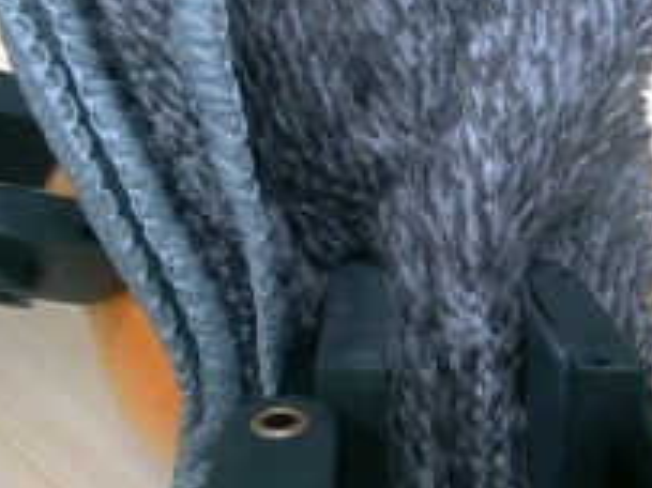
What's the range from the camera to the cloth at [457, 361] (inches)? 3.4 inches
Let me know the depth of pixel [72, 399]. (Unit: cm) 21.1 centimetres
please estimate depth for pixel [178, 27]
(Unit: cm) 8.3 centimetres
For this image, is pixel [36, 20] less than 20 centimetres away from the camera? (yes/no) yes
